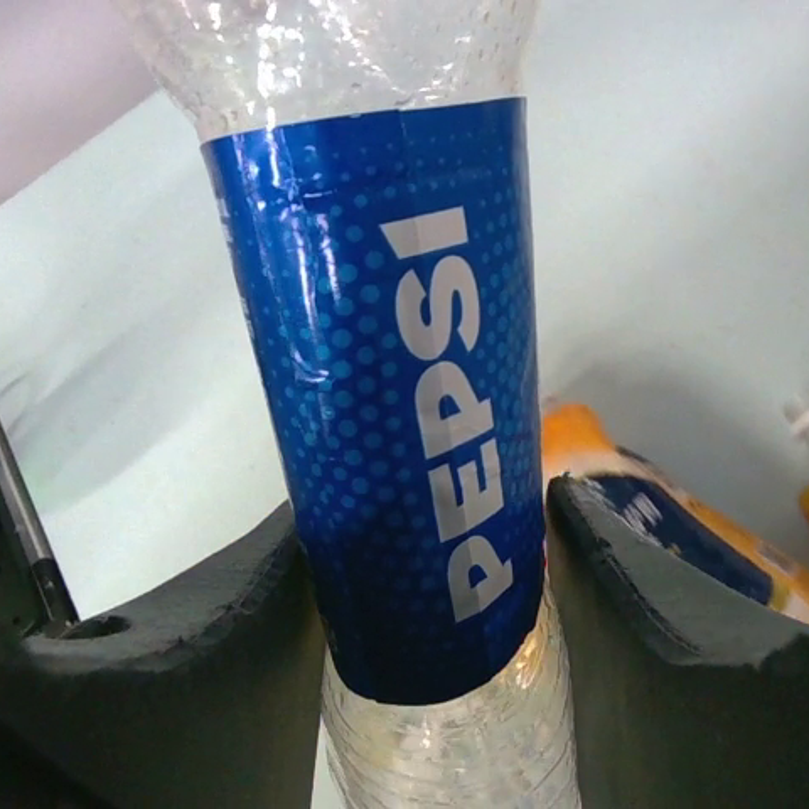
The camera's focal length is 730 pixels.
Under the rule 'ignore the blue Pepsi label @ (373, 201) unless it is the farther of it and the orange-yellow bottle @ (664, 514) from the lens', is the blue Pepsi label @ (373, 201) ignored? Yes
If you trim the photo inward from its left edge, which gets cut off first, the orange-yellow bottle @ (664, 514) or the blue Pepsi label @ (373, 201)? The blue Pepsi label
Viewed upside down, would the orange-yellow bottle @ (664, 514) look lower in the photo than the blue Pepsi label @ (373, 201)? No
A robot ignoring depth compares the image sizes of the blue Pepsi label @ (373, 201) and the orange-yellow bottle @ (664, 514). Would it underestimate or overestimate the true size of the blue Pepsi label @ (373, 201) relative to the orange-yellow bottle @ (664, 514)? Overestimate
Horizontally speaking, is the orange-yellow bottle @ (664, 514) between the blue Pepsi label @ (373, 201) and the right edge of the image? Yes
